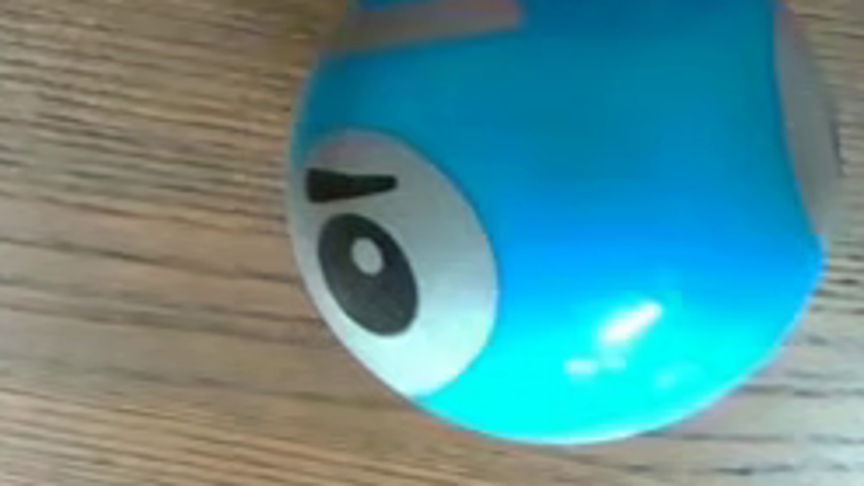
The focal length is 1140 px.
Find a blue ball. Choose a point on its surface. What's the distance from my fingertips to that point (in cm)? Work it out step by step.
Where the fingertips would meet: at (449, 484), depth: about 9.5 cm
Blue ball: at (564, 155), depth: about 10.3 cm
Forward = object depth - fingertip depth = 10.3 - 9.5 = 0.8 cm
Right of the fingertips: about 1.0 cm
Down from the fingertips: about -2.7 cm
Straight-line distance = sqrt(forward^2 + right^2 + down^2) = sqrt(0.8^2 + 1.0^2 + (-2.7)^2) = 3.0 cm
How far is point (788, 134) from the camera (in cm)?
11.1
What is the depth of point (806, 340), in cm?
17.2
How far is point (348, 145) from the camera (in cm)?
10.8
